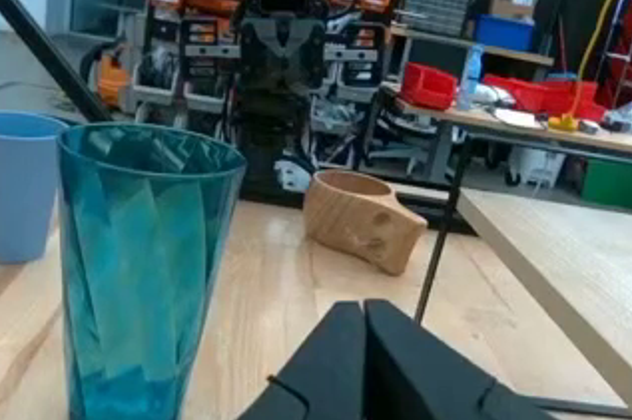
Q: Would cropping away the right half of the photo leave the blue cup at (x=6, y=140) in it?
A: yes
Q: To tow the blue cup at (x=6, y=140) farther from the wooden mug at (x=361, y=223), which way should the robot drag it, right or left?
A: left
